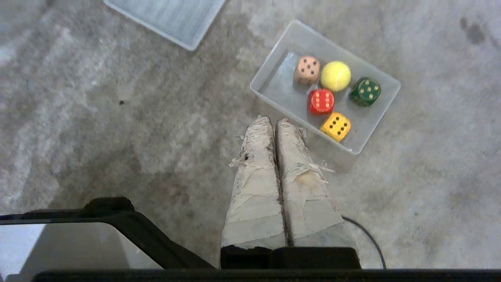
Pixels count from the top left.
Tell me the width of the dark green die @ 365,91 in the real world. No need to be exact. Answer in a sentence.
The dark green die @ 365,91 has a width of 6 cm.
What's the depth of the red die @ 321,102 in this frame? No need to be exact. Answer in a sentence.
The distance from the camera to the red die @ 321,102 is 53 cm.
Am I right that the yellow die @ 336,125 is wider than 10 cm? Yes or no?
No
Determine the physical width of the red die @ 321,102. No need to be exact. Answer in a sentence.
The span of the red die @ 321,102 from edge to edge is 6 cm.
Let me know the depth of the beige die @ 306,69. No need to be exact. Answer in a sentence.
Along the camera's viewing axis, the beige die @ 306,69 is 53 cm out.
